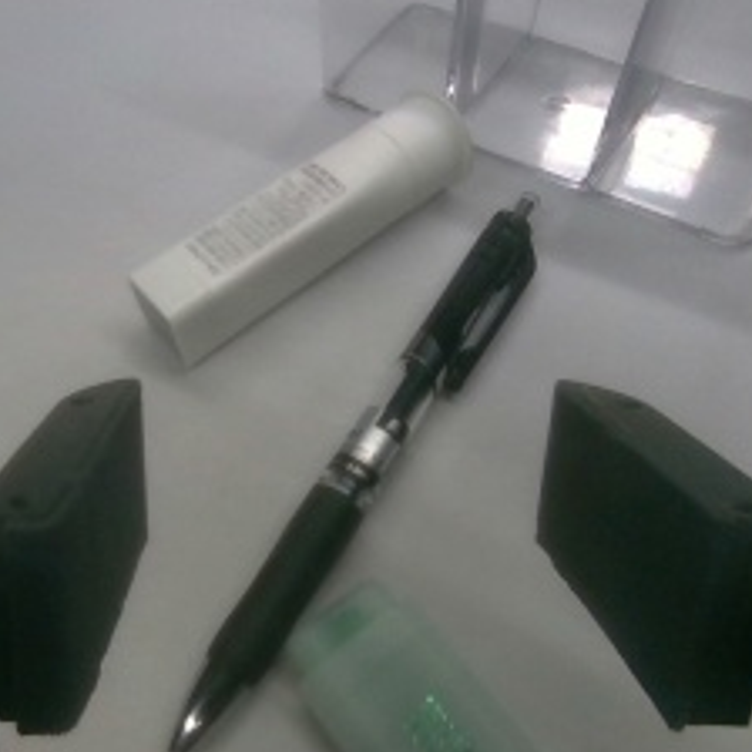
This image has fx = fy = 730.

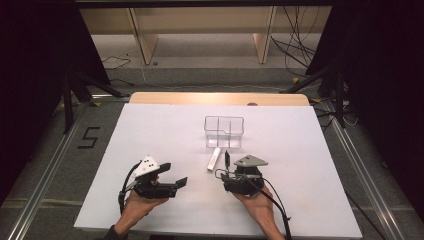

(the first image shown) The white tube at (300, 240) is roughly 25 millimetres across.
